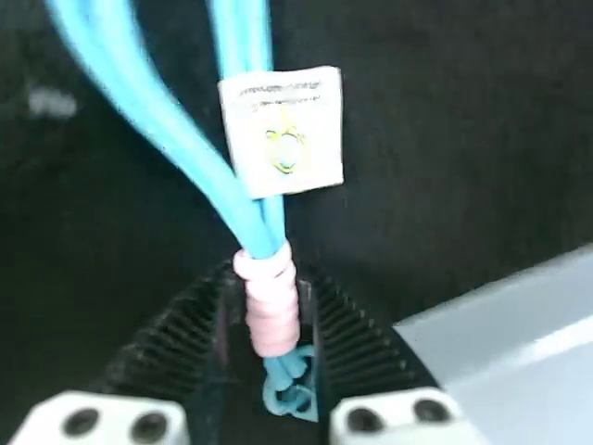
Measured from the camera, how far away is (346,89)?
0.122 metres

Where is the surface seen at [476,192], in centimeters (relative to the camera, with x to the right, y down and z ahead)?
(5.8, -0.8, 13.2)

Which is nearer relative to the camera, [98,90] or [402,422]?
[402,422]

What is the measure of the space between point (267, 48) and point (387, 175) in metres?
0.051

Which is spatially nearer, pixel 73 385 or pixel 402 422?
pixel 402 422

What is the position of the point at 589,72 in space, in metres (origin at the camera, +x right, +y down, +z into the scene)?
(0.087, -0.043, 0.122)

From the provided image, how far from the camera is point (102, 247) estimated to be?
0.134 metres

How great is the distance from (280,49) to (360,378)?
89 millimetres

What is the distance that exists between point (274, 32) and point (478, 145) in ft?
0.226

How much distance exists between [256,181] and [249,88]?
0.025 metres

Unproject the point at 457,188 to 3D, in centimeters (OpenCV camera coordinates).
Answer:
(5.2, -0.9, 13.1)

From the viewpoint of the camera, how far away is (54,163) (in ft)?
0.410

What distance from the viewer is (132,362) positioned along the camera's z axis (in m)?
0.090

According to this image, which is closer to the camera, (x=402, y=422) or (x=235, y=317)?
(x=402, y=422)

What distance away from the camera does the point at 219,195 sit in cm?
11.1

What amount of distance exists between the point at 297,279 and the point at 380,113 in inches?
2.16

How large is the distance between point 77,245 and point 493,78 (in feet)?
0.445

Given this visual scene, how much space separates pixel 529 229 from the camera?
0.137 m

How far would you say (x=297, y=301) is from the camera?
0.417ft

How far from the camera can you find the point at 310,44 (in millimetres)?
118

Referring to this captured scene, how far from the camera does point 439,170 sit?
12.9cm
